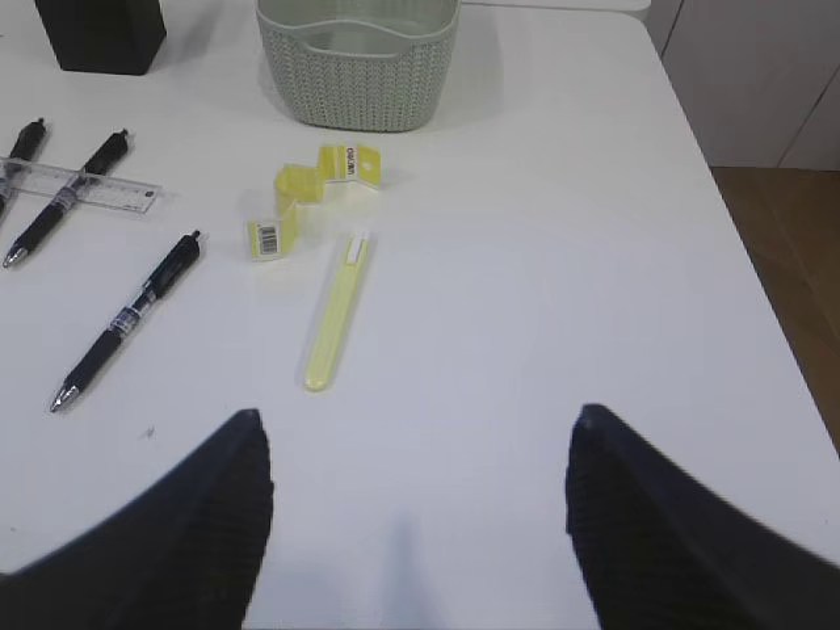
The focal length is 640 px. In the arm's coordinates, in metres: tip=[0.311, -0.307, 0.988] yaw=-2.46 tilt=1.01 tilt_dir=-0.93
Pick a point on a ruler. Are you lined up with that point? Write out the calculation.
Ruler: at (42, 180)
Spot straight below the gripper: (378, 601)
Gap right in the picture: about -0.241 m
Gap up in the picture: about 0.277 m
Picture right, in the arm's axes = (cos(yaw), sin(yaw)) = (cos(-2.46), sin(-2.46)) = (-0.777, -0.630)
Picture up, in the arm's axes = (-sin(yaw), cos(yaw)) = (0.630, -0.777)
Move = gap right * picture right + gap up * picture up = -0.241 * (-0.777, -0.630) + 0.277 * (0.630, -0.777) = (0.362, -0.063) m
Goal = tip + move = (0.311, -0.307) + (0.362, -0.063) = (0.673, -0.370) m
Length of the move = sqrt(0.362^2 + (-0.063)^2) = 0.367 m
Lined up (within 0.02 m)? 0.367 >= 0.02, so no
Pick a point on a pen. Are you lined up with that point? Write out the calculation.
Pen: at (185, 252)
Spot straight below the gripper: (378, 601)
Gap right in the picture: about -0.131 m
Gap up in the picture: about 0.213 m
Picture right, in the arm's axes = (cos(yaw), sin(yaw)) = (cos(-2.46), sin(-2.46)) = (-0.777, -0.630)
Picture up, in the arm's axes = (-sin(yaw), cos(yaw)) = (0.630, -0.777)
Move = gap right * picture right + gap up * picture up = -0.131 * (-0.777, -0.630) + 0.213 * (0.630, -0.777) = (0.236, -0.083) m
Goal = tip + move = (0.311, -0.307) + (0.236, -0.083) = (0.547, -0.390) m
Length of the move = sqrt(0.236^2 + (-0.083)^2) = 0.250 m
Lined up (within 0.02 m)? 0.250 >= 0.02, so no
